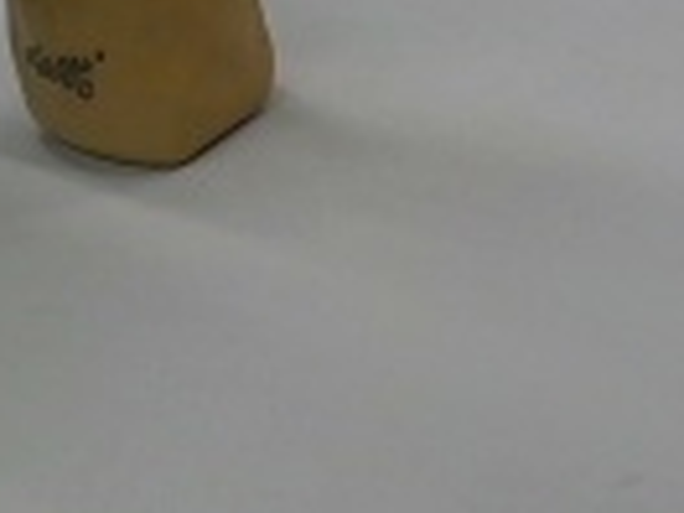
farthest of the spot at pixel [209, 189] and the spot at pixel [417, 432] ... the spot at pixel [209, 189]
measured distance the spot at pixel [2, 448] to the spot at pixel [126, 251] ... 0.08 m
nearer the camera, the spot at pixel [2, 448] or the spot at pixel [126, 251] ... the spot at pixel [2, 448]
range to the spot at pixel [500, 44] ... 0.39 m
